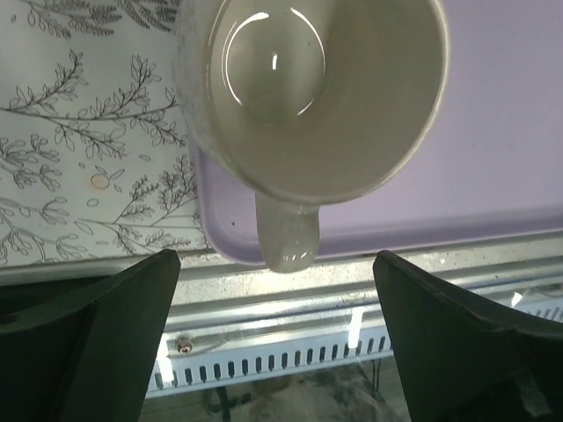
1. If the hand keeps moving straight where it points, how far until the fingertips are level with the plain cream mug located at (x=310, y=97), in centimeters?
approx. 8.1 cm
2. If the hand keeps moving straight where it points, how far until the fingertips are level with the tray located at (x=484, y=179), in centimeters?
approx. 9.1 cm
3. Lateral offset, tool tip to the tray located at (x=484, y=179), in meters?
right: 0.146 m
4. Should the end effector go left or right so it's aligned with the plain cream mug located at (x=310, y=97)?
right
